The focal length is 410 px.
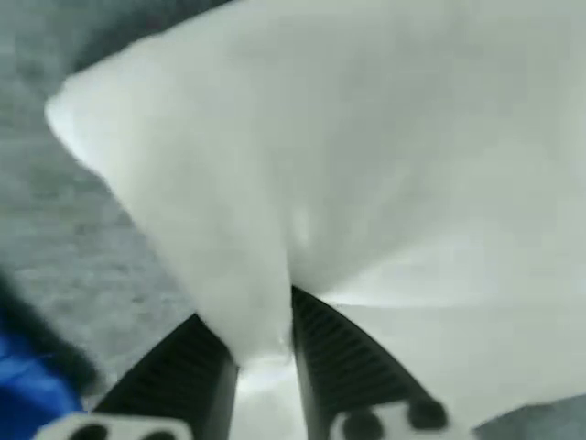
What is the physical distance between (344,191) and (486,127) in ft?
0.15

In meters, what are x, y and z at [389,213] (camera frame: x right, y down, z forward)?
(0.033, -0.003, 0.139)

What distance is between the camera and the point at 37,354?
12.5 cm

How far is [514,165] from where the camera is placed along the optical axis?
13.2cm

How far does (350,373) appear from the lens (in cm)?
11.3

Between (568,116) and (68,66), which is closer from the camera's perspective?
(68,66)

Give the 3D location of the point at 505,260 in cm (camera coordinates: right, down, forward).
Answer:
(8.0, 1.5, 15.5)

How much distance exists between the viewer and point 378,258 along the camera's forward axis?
0.15 meters

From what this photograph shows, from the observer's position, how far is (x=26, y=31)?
78mm

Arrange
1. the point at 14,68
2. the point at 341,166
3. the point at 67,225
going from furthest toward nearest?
1. the point at 341,166
2. the point at 67,225
3. the point at 14,68

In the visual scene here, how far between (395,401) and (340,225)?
0.06m

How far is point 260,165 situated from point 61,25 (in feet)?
0.20

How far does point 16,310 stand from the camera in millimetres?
119

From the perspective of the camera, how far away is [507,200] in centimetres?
13.9

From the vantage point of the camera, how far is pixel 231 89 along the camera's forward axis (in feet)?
0.36

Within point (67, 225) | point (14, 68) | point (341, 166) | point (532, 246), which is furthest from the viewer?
point (532, 246)

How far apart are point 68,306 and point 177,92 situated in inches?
2.72

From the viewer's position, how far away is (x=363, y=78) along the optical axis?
11.2 centimetres

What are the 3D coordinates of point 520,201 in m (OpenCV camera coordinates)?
(0.077, -0.007, 0.140)

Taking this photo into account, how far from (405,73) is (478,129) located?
3.1 centimetres

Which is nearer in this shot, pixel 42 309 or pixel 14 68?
pixel 14 68

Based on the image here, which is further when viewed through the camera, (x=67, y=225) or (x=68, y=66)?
(x=67, y=225)
